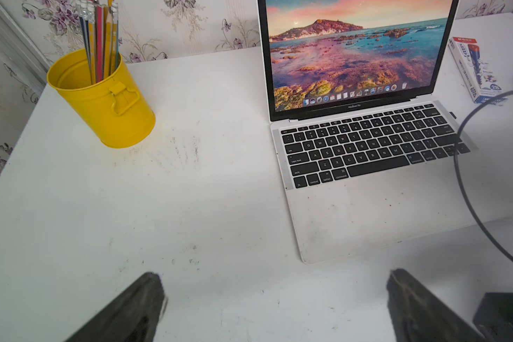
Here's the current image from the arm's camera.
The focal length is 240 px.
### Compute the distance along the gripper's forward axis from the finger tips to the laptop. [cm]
31.3 cm

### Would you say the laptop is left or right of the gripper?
Right

